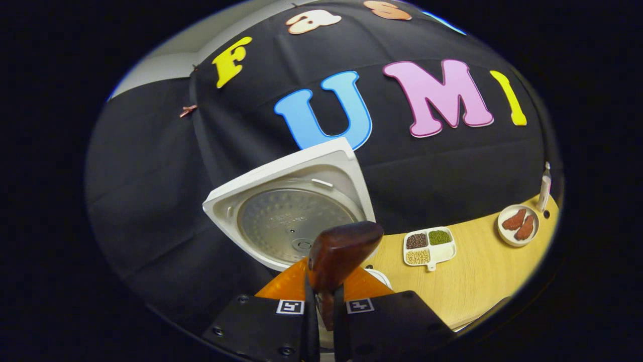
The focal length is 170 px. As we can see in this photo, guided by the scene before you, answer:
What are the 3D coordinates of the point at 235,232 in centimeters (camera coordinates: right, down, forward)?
(-13.1, 8.1, 20.9)

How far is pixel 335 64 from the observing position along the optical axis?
40.2 centimetres

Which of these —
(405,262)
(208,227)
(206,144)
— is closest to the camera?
(405,262)

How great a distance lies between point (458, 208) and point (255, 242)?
680mm

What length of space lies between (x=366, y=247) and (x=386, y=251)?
1.532 ft

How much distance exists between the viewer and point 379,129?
457 millimetres

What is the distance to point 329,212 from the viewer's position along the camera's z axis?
0.189 m

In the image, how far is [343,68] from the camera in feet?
1.310

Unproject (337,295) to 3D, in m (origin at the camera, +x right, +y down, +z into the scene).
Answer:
(0.009, 0.075, 0.074)

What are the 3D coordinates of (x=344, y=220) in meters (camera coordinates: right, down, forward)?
(0.027, 0.050, 0.194)

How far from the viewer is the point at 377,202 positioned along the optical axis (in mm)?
557

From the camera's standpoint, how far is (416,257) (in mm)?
354

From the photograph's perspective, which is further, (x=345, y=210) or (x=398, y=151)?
(x=398, y=151)

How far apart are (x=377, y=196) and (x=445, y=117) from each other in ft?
1.332

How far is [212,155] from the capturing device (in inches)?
24.37

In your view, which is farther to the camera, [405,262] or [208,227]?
[208,227]

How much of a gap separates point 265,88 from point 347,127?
0.372m

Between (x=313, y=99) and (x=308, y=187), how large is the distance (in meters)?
0.461

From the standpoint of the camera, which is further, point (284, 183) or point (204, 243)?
point (204, 243)

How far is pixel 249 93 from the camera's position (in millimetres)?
502

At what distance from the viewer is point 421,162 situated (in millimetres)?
452

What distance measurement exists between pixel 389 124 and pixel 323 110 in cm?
22.2

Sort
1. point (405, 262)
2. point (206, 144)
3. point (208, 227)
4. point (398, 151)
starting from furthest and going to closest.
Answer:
point (208, 227) → point (206, 144) → point (398, 151) → point (405, 262)
